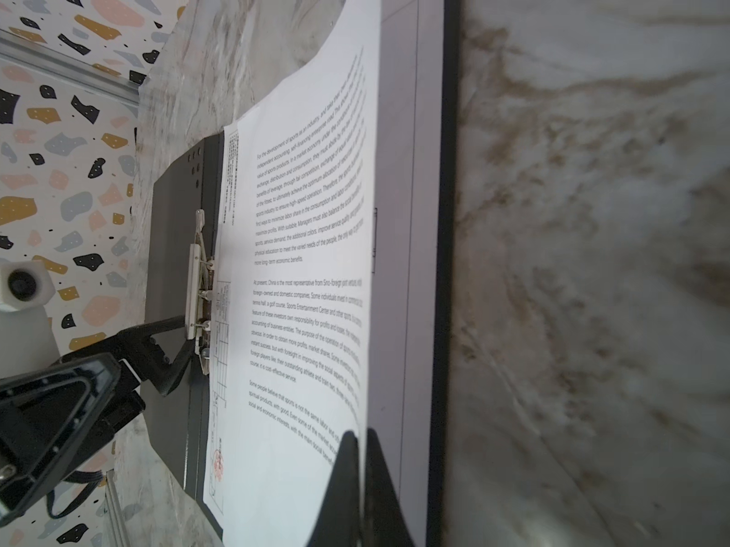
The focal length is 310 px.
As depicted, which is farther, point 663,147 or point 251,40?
point 251,40

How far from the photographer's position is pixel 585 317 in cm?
8.3

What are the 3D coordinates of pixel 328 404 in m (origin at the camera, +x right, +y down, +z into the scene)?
(-0.017, 0.056, 0.139)

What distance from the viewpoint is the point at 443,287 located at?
111mm

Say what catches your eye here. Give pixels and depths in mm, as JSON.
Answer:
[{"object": "metal spine clip", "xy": [197, 294], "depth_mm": 252}]

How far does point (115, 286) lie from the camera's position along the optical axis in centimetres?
62.0

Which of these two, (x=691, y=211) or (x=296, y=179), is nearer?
(x=691, y=211)

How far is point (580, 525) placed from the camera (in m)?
0.08

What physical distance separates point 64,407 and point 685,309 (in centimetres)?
25.9

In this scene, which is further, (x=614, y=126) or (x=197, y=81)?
(x=197, y=81)

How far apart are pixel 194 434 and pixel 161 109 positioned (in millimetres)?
430

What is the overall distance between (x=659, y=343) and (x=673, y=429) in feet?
0.06

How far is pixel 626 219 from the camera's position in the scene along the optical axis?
78mm

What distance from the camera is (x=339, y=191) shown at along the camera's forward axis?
141mm

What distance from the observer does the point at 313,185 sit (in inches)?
6.20

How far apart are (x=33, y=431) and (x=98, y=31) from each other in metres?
0.59

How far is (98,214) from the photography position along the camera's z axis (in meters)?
0.59

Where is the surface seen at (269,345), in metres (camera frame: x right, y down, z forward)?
(-0.056, 0.040, 0.179)
